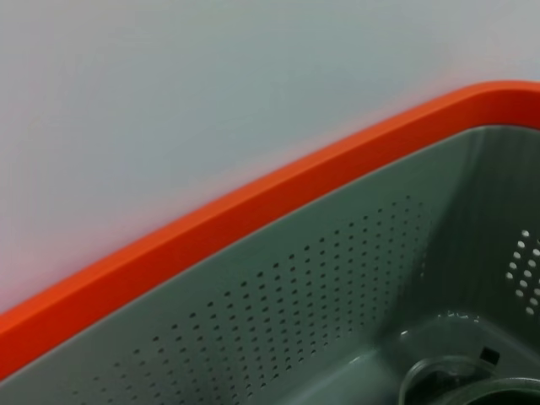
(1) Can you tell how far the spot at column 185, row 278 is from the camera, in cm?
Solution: The range from the camera to the spot at column 185, row 278 is 23.4 centimeters.
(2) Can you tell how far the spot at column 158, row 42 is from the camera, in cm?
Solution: The range from the camera to the spot at column 158, row 42 is 18.8 centimeters.
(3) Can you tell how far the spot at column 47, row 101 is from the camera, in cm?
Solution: The range from the camera to the spot at column 47, row 101 is 17.9 centimeters.
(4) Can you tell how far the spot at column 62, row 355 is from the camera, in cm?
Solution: The range from the camera to the spot at column 62, row 355 is 21.5 centimeters.
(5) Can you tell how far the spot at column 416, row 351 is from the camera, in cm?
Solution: The range from the camera to the spot at column 416, row 351 is 37.5 centimeters.
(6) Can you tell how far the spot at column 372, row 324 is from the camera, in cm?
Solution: The range from the camera to the spot at column 372, row 324 is 36.7 centimeters.
